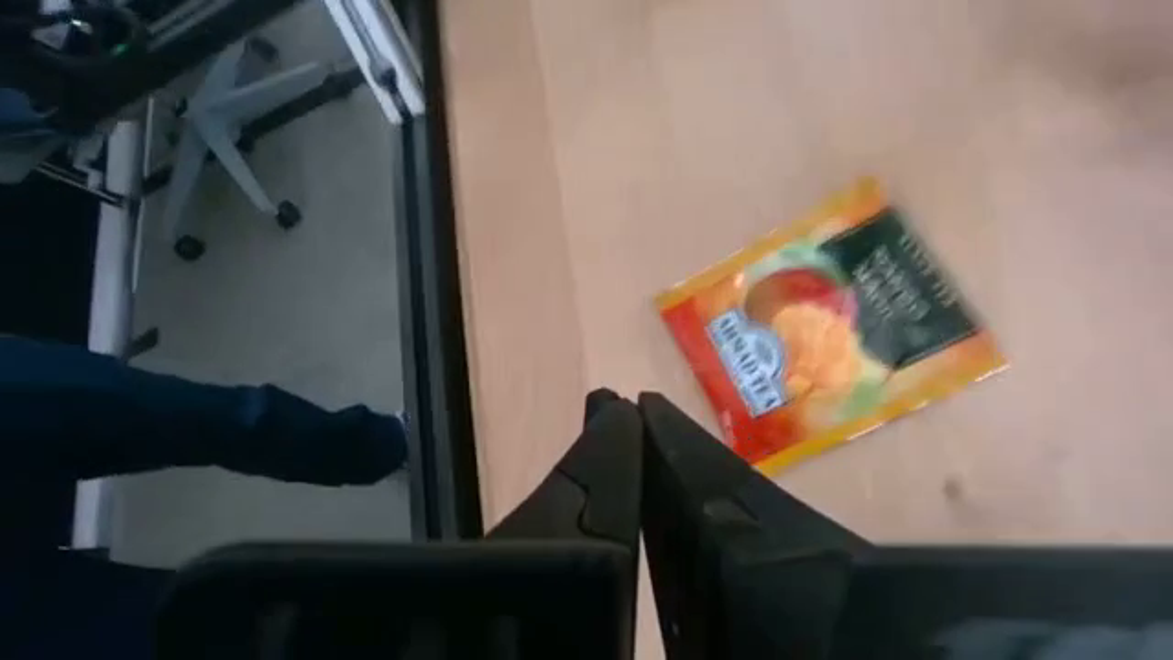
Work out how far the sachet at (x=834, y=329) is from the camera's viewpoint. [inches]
7.0 inches
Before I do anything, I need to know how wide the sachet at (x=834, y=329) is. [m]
0.077 metres
